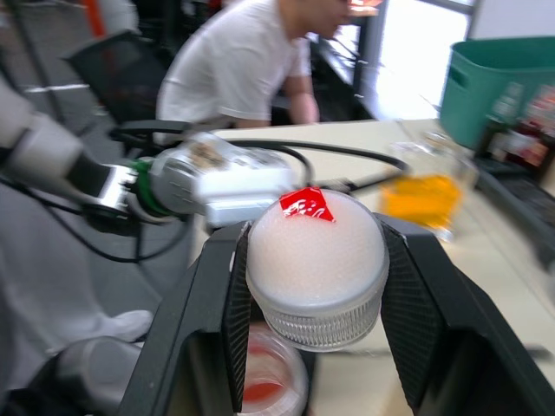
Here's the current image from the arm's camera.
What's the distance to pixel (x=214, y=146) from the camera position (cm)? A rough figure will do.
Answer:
25 cm
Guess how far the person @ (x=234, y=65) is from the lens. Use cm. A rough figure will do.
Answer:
84 cm
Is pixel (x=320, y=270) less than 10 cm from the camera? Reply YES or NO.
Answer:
YES
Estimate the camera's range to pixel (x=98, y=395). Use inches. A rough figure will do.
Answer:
14 in
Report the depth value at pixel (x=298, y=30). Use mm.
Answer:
850 mm
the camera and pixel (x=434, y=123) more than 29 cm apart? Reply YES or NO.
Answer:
YES
